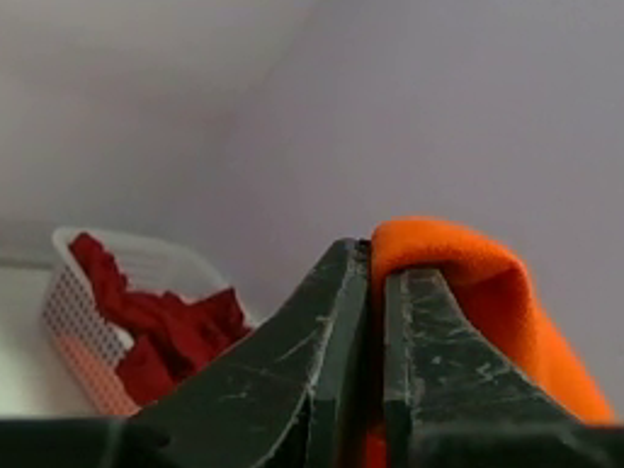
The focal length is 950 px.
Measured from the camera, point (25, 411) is 98.8 cm away.
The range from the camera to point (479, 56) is 108.5 cm.
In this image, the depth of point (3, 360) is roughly 102.7 cm.
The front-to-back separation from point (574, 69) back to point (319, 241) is 18.3 cm.
